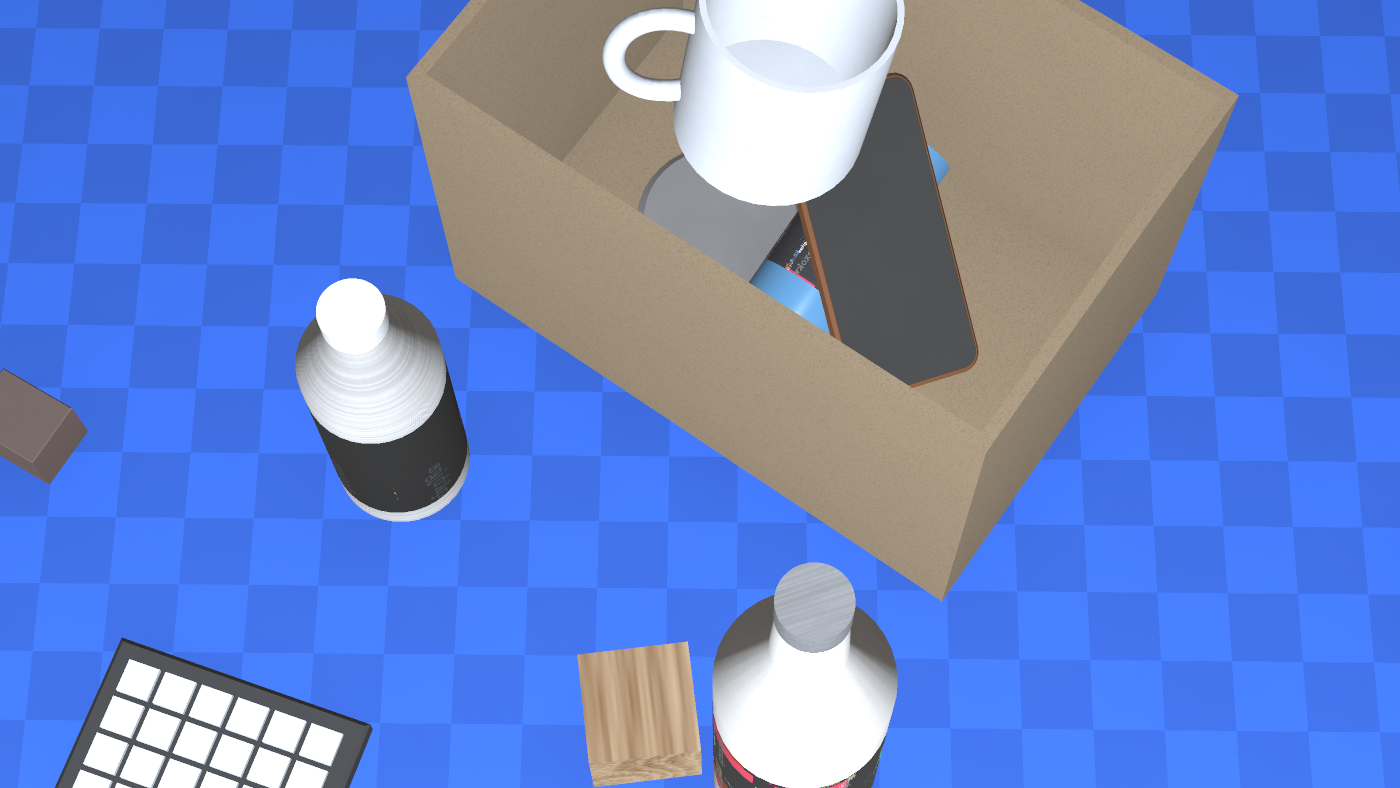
1. camera to the phone near [891, 252] distance pls
[metres]
It's roughly 1.18 m from the lens.
2. I'd like the distance from the camera to the block near [640, 714]. [metres]
Depth: 1.16 m.
3. the depth at the surface at [486, 22] in metres?
Around 1.12 m.
4. I'd like the distance from the camera to the mug near [756, 113]. [metres]
1.07 m, roughly.
